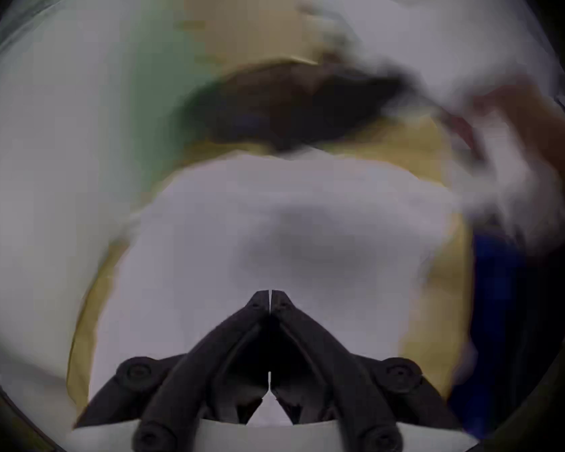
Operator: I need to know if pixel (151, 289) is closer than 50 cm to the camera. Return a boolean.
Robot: True
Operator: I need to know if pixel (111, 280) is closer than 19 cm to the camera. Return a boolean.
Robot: False
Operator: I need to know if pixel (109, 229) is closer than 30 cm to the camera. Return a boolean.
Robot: False
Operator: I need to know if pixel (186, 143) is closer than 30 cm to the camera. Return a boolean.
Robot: False
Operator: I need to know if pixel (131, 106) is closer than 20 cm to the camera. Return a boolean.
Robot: False
